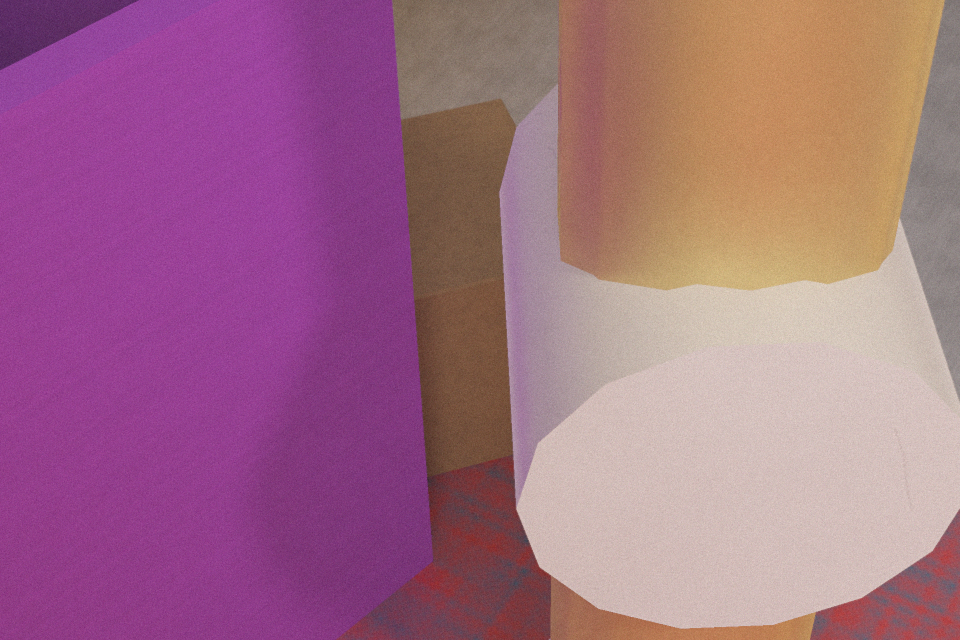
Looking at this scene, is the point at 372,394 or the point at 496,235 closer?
the point at 372,394

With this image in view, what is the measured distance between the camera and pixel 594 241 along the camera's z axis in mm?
248

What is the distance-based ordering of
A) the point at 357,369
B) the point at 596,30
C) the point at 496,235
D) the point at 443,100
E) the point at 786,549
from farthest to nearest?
1. the point at 443,100
2. the point at 496,235
3. the point at 357,369
4. the point at 786,549
5. the point at 596,30

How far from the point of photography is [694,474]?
0.25 meters

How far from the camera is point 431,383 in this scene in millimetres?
474

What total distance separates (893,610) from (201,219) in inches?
9.70

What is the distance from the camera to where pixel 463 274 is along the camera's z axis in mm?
454

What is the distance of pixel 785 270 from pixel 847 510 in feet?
0.15

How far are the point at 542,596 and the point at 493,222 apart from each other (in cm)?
11.2

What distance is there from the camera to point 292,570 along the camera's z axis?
1.396ft

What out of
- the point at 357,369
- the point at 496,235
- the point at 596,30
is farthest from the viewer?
the point at 496,235

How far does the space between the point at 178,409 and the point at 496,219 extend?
0.472ft

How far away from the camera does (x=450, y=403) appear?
1.583 feet

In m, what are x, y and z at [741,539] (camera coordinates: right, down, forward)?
(0.043, 0.036, 0.264)

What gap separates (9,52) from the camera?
48.3 centimetres

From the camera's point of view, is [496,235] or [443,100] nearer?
[496,235]

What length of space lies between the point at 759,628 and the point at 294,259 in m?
0.13

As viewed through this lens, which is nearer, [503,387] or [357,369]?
[357,369]

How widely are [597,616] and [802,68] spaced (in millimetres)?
139

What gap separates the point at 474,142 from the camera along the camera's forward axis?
19.56 inches

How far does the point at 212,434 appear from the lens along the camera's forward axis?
0.37m

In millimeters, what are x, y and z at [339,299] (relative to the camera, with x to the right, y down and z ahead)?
(-34, -5, 380)

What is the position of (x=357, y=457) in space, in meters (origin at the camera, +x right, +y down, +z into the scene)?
(-0.032, 0.036, 0.421)
